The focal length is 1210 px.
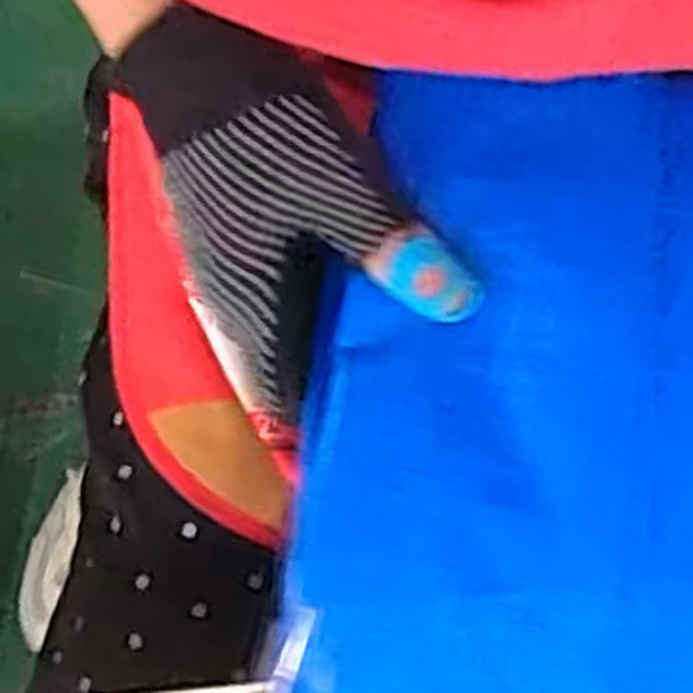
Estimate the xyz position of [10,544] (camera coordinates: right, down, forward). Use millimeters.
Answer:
(-236, 141, 873)

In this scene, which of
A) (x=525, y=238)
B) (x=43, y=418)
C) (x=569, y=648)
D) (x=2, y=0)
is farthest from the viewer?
(x=2, y=0)

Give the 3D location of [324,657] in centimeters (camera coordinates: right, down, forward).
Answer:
(-0.6, 8.4, 32.6)

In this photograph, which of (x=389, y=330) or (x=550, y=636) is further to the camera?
(x=389, y=330)

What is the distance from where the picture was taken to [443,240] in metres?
0.360

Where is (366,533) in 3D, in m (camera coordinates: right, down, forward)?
(0.006, 0.052, 0.335)

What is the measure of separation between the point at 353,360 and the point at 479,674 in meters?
0.099

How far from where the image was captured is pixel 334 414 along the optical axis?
0.355 meters

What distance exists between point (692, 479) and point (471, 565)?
0.065 meters

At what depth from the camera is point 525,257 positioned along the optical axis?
1.162ft

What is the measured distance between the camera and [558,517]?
1.064ft

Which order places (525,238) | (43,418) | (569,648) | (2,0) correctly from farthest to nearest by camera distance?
1. (2,0)
2. (43,418)
3. (525,238)
4. (569,648)

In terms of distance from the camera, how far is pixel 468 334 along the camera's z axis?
350mm

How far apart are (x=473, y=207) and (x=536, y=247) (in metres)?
0.023

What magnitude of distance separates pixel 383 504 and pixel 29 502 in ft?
1.975

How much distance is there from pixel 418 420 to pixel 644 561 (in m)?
0.075

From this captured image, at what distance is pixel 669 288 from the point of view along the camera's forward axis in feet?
1.114

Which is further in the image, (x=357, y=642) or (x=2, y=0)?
(x=2, y=0)

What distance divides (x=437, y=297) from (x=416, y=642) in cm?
10.0

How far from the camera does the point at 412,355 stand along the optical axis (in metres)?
0.352

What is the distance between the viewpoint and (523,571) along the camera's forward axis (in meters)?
0.323

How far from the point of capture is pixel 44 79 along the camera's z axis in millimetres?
1036

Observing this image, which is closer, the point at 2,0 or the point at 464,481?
the point at 464,481
